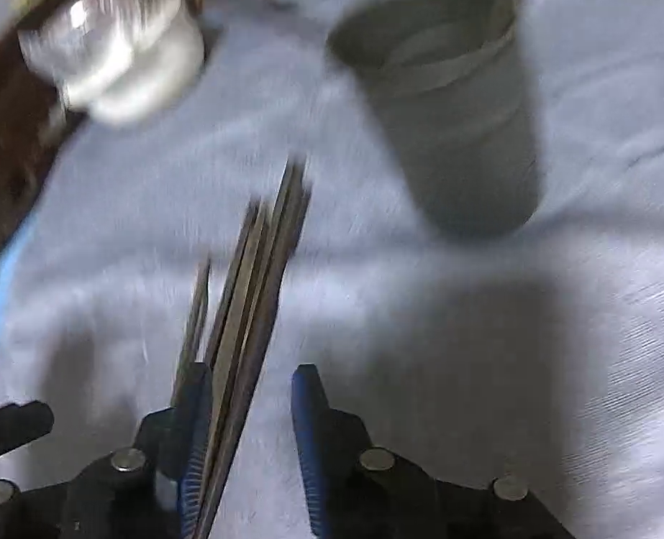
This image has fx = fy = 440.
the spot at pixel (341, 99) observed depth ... 30.8cm
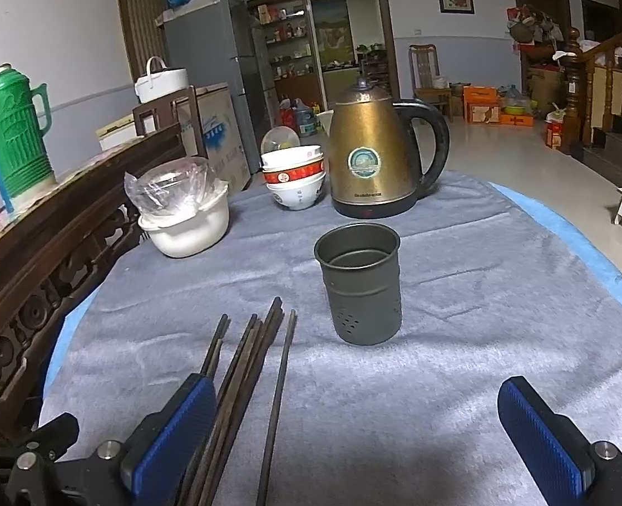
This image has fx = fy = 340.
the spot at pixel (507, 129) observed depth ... 327.8cm
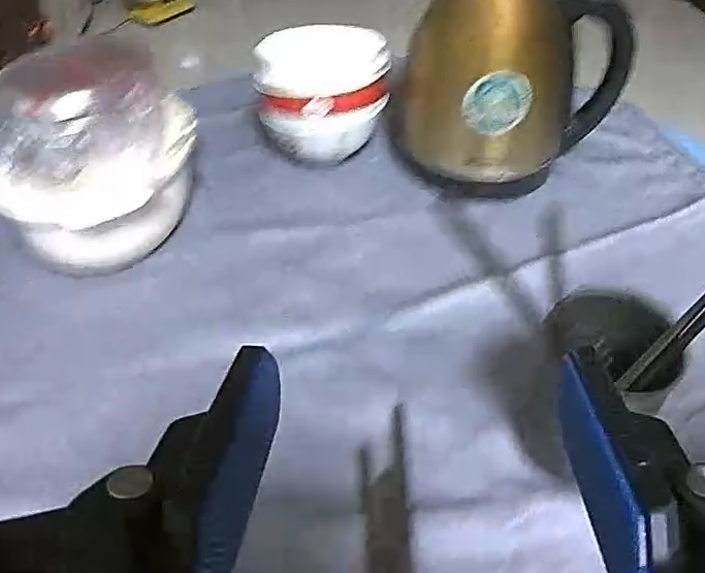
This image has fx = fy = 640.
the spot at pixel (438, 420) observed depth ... 39.9cm
